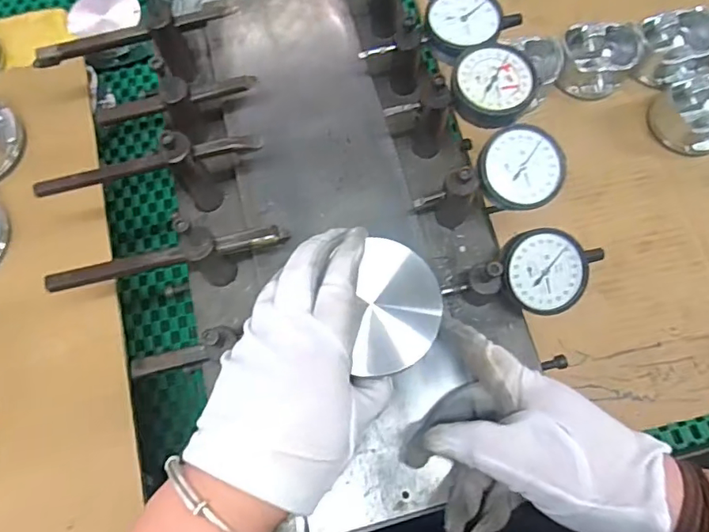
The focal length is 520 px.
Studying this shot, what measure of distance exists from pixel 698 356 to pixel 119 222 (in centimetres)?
57.8

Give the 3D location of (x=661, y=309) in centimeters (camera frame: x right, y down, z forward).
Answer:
(29.4, 4.0, 50.2)

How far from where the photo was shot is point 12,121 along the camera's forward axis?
42.3 cm

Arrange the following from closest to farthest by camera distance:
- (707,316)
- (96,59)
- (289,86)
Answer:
1. (289,86)
2. (707,316)
3. (96,59)

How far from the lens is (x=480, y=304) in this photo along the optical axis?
0.358m

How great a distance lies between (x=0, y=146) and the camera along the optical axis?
41.3 cm

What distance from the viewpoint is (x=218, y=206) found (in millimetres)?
389

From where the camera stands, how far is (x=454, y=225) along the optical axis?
37.5 centimetres

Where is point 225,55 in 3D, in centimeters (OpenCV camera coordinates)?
(-10.8, -17.6, 42.3)

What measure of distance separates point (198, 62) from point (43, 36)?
0.178m

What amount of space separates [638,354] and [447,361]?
249 mm

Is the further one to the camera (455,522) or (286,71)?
(286,71)

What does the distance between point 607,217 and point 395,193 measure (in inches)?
10.87

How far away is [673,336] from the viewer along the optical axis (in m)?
0.490

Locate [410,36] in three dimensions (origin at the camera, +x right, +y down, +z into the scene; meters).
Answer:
(0.040, -0.164, 0.363)

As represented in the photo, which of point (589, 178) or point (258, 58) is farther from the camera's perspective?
point (589, 178)

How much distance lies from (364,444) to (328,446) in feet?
0.229

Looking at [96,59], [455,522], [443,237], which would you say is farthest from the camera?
[96,59]

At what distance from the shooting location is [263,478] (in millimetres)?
252

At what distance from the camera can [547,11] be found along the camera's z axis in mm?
626

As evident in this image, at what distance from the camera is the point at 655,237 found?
20.65 inches

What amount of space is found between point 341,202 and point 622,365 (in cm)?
30.6

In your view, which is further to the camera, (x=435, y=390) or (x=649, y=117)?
(x=649, y=117)
